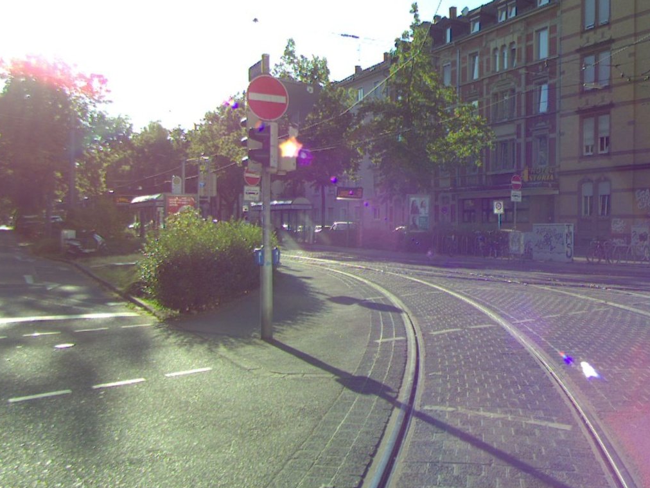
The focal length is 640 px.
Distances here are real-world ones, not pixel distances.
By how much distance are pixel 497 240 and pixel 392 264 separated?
9.77 metres

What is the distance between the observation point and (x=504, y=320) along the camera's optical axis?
359 inches

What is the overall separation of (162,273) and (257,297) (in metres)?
1.97

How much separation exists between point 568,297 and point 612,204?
27.0 meters

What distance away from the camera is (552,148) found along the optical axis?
1567 inches

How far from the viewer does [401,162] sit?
1467 inches

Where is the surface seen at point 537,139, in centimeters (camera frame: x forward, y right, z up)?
(4127, 1423, 675)

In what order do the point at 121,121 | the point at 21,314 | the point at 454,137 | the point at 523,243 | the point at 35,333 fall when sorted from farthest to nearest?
the point at 121,121, the point at 454,137, the point at 523,243, the point at 21,314, the point at 35,333

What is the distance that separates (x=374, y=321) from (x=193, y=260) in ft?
13.5

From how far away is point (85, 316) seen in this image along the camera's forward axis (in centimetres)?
1134

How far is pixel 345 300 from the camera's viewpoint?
12172 mm

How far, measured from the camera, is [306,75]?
9262mm

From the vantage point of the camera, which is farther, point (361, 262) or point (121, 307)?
point (361, 262)

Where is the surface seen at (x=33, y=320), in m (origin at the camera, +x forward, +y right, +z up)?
(10.76, -4.58, -1.16)

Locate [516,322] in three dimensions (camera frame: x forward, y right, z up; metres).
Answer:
(9.02, 2.77, -1.10)

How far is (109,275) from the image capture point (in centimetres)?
1903

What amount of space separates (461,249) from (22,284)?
65.7ft

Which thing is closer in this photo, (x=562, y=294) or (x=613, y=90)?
(x=562, y=294)

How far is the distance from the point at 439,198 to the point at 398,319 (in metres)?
43.1

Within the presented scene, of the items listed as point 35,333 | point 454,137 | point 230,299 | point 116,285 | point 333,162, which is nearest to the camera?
point 35,333

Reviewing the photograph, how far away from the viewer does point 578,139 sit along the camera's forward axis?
37720 mm

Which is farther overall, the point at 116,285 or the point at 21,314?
the point at 116,285

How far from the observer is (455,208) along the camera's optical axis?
49350 millimetres
